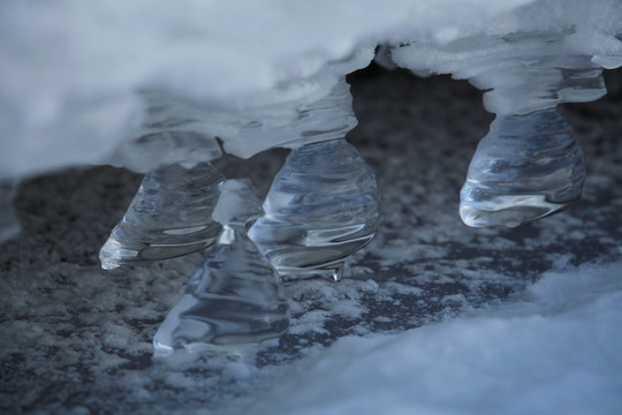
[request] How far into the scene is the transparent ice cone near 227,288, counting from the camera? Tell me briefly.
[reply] The depth is 61.0 centimetres.
